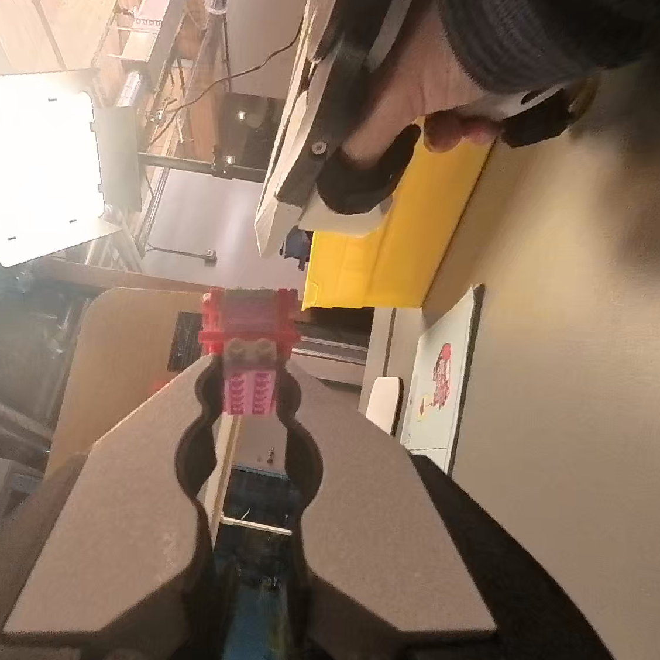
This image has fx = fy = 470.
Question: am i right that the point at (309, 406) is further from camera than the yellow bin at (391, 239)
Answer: no

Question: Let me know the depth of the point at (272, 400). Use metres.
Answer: 0.144

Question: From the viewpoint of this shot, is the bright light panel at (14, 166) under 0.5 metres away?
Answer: no

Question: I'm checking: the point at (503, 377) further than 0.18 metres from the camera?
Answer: yes

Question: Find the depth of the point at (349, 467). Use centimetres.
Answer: 9.1

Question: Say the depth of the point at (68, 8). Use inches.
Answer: 166.6

